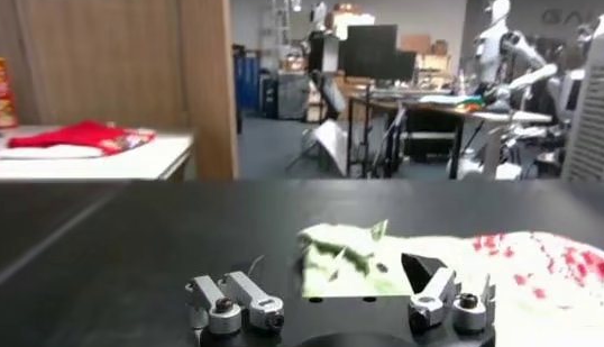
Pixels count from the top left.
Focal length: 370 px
Relative to the camera, pixel (197, 172) sits at a depth of 1.29 metres.
The estimated depth of pixel (580, 126) from the camera is 1.42 metres.
Checking pixel (54, 19) against pixel (56, 222), the farther from the camera turns out to be pixel (54, 19).
Of pixel (285, 182) and pixel (137, 216), the camera is farther from pixel (285, 182).
